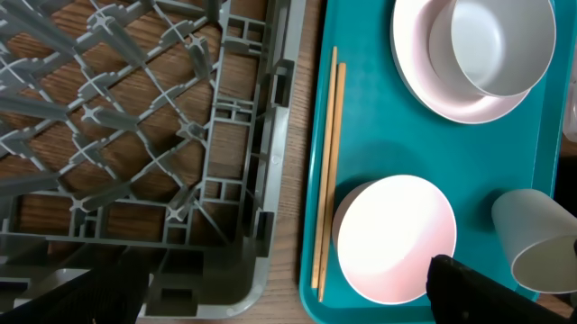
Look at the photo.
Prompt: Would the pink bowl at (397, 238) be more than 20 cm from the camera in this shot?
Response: Yes.

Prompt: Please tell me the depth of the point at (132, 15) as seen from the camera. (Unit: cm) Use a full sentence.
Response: Measured from the camera, the point at (132, 15) is 24.1 cm away.

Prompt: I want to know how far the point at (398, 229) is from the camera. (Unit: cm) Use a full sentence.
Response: From the viewpoint of this photo, the point at (398, 229) is 30.4 cm away.

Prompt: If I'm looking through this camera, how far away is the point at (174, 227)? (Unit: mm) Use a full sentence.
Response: The z-distance from the camera to the point at (174, 227) is 253 mm.

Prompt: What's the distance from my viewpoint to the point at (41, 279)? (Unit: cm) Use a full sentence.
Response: The range from the camera to the point at (41, 279) is 17.8 cm.

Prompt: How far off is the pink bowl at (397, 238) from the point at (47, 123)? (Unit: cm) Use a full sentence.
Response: Between the point at (47, 123) and the pink bowl at (397, 238), the distance is 33.2 cm.

